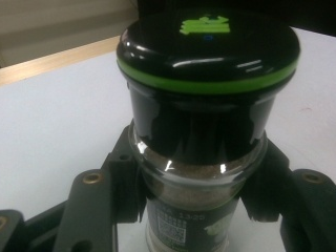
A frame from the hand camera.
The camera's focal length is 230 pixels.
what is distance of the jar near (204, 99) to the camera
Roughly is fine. Approximately 4 cm.
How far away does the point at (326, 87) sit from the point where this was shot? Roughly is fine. Its depth is about 24 cm.
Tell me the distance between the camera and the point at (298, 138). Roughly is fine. The point at (298, 138) sits about 18 cm away.
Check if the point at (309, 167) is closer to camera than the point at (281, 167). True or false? false
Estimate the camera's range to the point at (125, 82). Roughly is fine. Maybe 25 cm.
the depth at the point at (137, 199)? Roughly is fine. 7 cm.
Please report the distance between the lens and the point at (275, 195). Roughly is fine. 7 cm or so.
